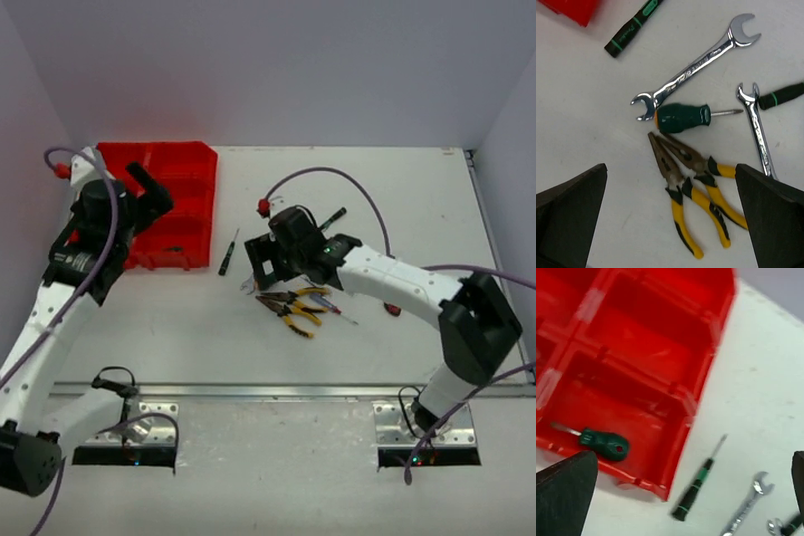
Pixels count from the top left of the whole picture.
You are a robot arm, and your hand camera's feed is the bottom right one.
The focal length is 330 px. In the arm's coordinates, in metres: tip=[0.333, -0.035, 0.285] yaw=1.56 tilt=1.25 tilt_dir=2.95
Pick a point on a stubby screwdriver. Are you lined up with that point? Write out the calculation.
Stubby screwdriver: pixel (600, 443)
Spot straight below the gripper: (589, 501)
Offset right in the image ≈ -0.001 m
Offset up in the image ≈ 0.062 m
Image right, in the arm's axes = (cos(yaw), sin(yaw)) = (cos(1.56), sin(1.56)) = (0.011, 1.000)
Image up, in the arm's axes = (-sin(yaw), cos(yaw)) = (-1.000, 0.011)
Move = offset right × image right + offset up × image up = -0.001 × (0.011, 1.000) + 0.062 × (-1.000, 0.011) = (-0.062, 0.000) m
Target = tip + move = (0.333, -0.035) + (-0.062, 0.000) = (0.271, -0.035) m
Length of the move = √((-0.062)² + 0.000²) = 0.062 m
Lined up (within 0.02 m)? 0.062 ≥ 0.02, so no
